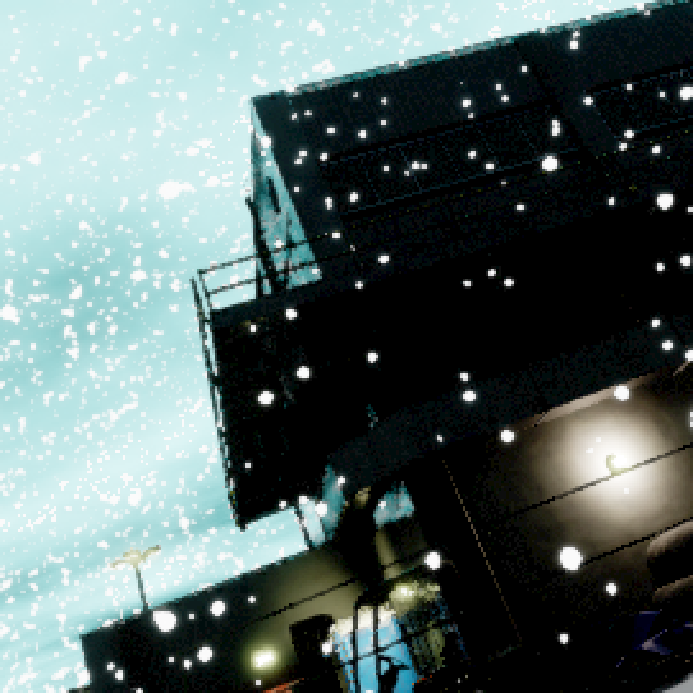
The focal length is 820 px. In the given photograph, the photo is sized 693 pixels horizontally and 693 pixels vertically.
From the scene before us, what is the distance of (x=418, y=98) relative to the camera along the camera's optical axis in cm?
2181

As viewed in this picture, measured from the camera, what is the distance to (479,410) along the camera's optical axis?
56.2ft

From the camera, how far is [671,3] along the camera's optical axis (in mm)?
23937

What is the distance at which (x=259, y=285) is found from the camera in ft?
103

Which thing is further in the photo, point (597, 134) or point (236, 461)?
point (236, 461)

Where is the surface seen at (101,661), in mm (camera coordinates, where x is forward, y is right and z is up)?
(23443, -6517, -7973)

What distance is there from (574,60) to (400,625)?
16.7 m

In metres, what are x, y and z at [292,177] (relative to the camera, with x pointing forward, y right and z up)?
(20.24, -1.36, 4.40)

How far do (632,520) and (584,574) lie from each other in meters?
1.58

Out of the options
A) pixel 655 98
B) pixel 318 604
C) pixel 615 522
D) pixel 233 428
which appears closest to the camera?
pixel 615 522

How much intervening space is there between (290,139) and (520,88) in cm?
683

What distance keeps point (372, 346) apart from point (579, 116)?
29.7ft

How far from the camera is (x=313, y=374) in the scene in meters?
20.5

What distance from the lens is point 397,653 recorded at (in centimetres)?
2248

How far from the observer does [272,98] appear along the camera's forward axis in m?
21.2

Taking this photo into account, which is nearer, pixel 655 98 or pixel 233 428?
pixel 233 428

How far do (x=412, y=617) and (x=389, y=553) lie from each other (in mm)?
1738

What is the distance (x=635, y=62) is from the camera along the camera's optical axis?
2294cm

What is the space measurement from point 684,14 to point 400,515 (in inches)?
675

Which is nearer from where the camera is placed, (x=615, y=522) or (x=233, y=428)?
(x=615, y=522)

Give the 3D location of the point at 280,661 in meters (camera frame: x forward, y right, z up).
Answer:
(24.02, -1.82, -8.12)

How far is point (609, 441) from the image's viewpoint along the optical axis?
18.6m

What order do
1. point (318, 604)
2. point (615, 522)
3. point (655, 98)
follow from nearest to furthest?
1. point (615, 522)
2. point (655, 98)
3. point (318, 604)
